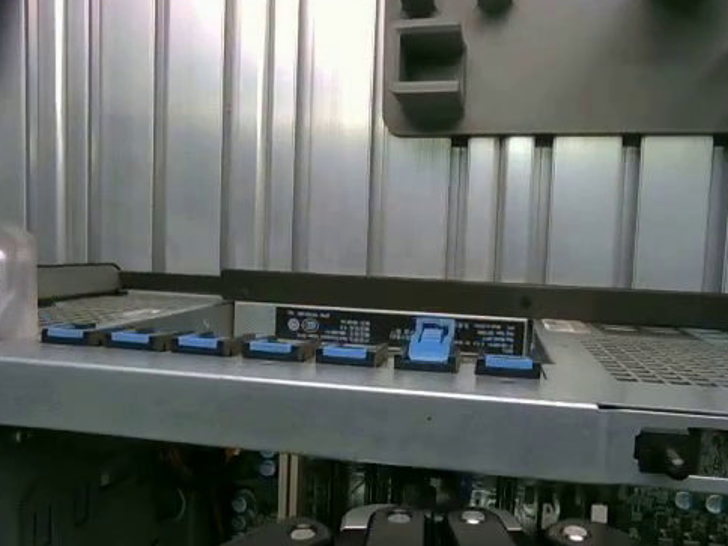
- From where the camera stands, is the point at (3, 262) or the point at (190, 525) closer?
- the point at (3, 262)
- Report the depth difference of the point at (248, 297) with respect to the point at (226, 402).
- ~6.6 inches
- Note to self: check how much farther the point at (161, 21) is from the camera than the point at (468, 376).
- ~7.0 inches
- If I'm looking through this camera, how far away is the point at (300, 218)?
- ~12.1 inches
